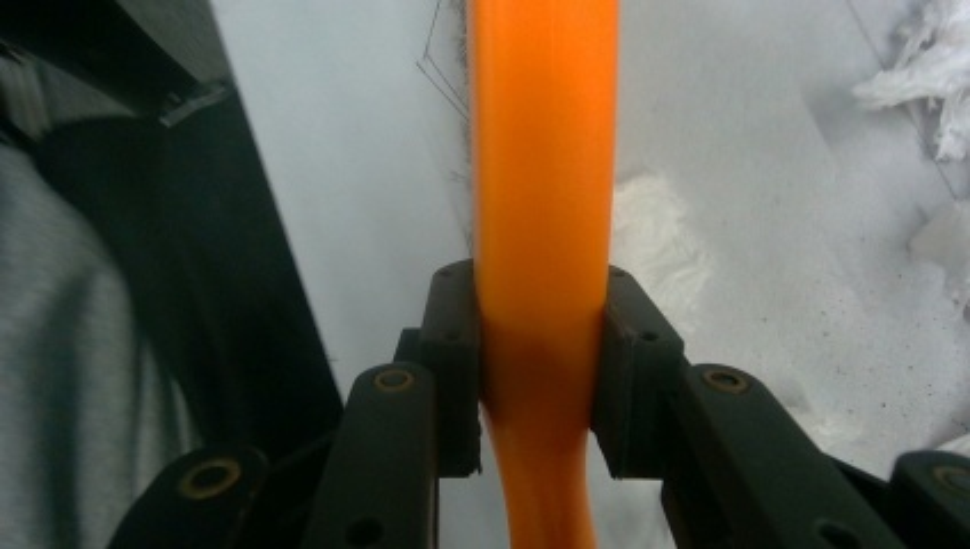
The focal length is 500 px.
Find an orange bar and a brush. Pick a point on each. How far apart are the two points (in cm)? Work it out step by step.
Orange bar: at (543, 149), depth ~ 7.6 cm
Brush: at (545, 197), depth ~ 7.8 cm
Difference in the image plane ~ 0.7 cm
Depth difference = 7.8 - 7.6 = 0.2 cm
Distance = sqrt(difference in the image plane**2 + depth difference**2) = sqrt(0.7**2 + 0.2**2) = 0.7 cm
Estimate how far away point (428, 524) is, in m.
0.049
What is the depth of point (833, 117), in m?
0.148
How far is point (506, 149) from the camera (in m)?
0.077
